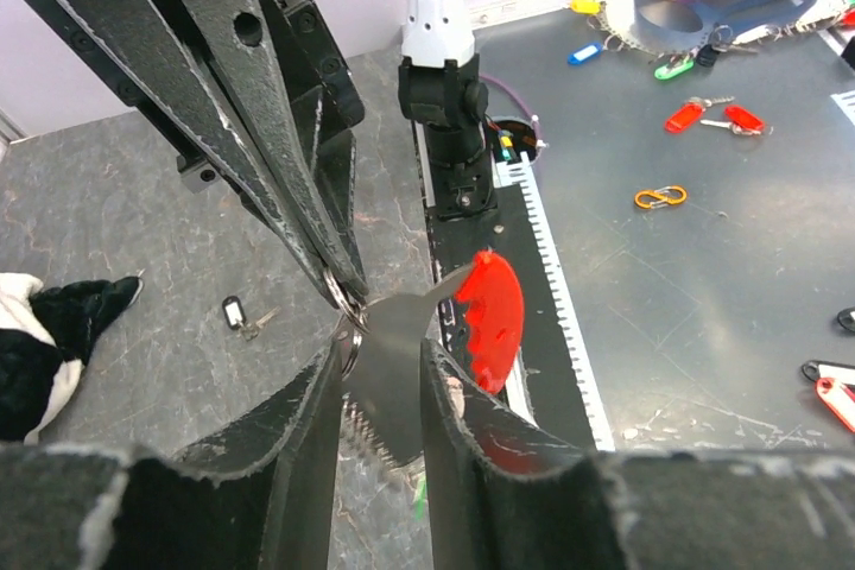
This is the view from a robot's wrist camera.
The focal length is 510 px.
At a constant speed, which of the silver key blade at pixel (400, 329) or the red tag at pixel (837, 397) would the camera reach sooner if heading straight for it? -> The silver key blade.
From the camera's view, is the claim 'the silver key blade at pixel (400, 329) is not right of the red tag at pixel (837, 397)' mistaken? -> No.
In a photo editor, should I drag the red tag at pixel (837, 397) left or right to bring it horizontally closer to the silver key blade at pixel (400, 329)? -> Left.
